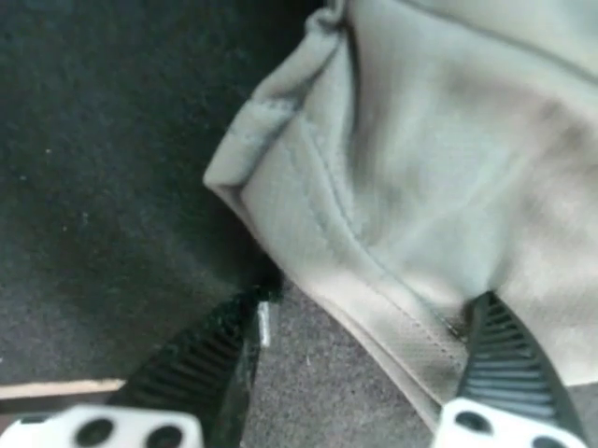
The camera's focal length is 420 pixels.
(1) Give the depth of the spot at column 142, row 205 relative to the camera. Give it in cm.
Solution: 11.3
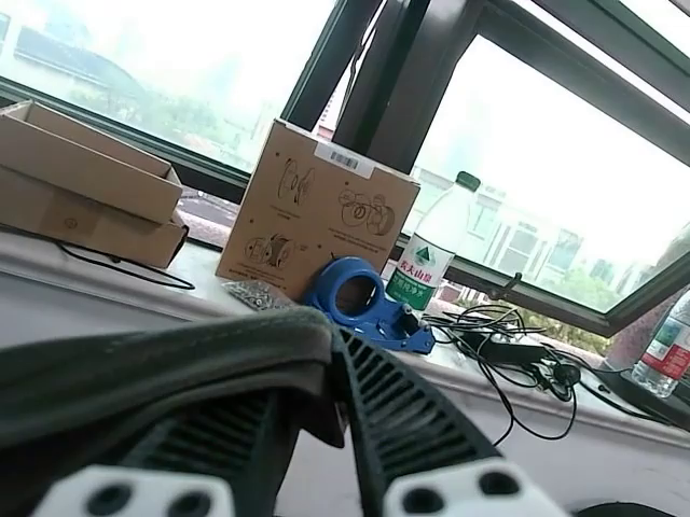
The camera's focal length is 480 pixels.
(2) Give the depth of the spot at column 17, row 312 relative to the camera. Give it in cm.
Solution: 44.1
